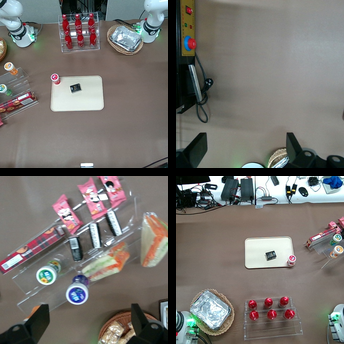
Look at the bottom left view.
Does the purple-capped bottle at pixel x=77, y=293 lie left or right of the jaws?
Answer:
Left for the purple-capped bottle at pixel x=77, y=293.
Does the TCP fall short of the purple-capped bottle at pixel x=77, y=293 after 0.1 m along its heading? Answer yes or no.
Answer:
yes
